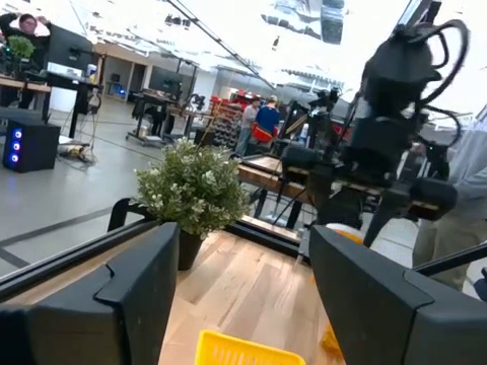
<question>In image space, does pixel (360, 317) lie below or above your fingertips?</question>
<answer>Below</answer>
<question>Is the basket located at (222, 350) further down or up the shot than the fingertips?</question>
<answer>Down</answer>
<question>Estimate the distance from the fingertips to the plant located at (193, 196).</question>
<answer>0.395 metres</answer>
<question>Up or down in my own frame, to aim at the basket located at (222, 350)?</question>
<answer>Down</answer>
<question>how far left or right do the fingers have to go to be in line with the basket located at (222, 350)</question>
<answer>Left by 0.007 metres</answer>
